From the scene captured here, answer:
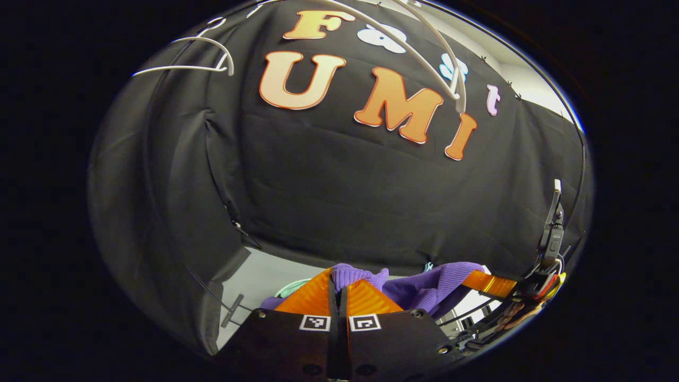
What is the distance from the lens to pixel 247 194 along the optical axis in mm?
813

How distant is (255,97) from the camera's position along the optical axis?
1.701 ft

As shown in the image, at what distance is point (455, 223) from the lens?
983 mm

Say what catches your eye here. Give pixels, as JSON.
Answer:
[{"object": "purple garment", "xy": [424, 286]}, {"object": "white hanger", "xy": [426, 67]}]

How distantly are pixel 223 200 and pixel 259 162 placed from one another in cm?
32.6

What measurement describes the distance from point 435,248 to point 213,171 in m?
1.541

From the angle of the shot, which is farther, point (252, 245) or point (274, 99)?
point (252, 245)

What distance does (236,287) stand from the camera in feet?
2.351

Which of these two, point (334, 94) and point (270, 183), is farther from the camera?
point (270, 183)

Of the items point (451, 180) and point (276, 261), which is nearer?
point (451, 180)

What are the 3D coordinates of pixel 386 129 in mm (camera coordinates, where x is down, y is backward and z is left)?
(-314, -661, -205)

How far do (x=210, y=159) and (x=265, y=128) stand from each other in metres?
0.309

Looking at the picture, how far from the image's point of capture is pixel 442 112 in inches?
22.59

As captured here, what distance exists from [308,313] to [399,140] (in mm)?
762

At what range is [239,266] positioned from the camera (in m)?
0.856

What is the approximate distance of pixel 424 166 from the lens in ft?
2.443

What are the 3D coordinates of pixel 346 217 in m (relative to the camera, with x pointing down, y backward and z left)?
(0.144, -0.897, -0.043)

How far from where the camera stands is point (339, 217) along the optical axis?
897 mm
